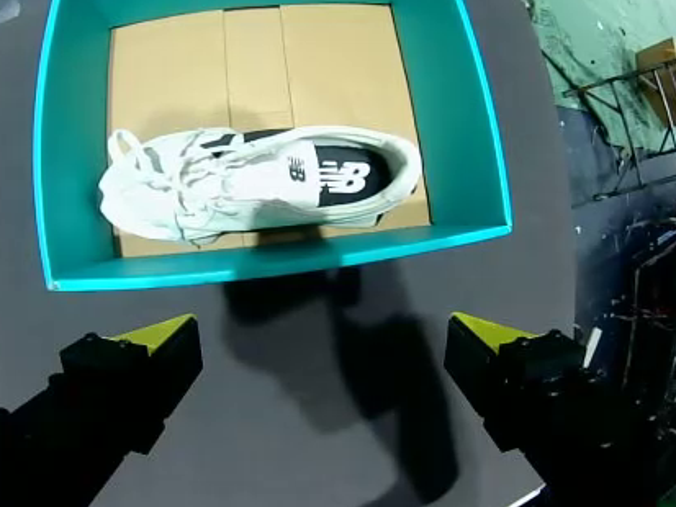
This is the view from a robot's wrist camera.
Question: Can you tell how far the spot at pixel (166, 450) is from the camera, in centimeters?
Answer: 35.1 cm

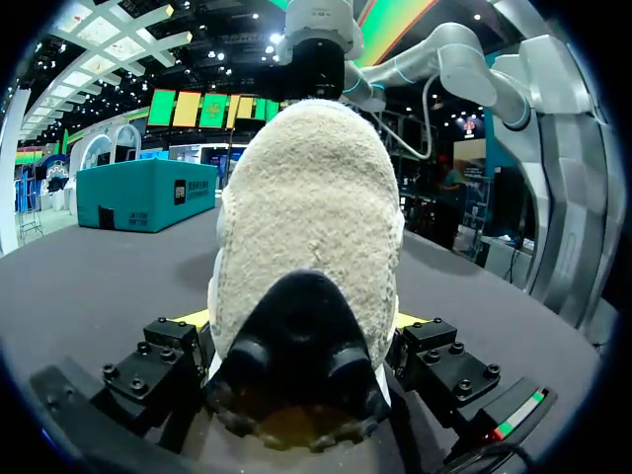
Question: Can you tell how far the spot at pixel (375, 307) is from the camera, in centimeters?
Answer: 6.8 cm

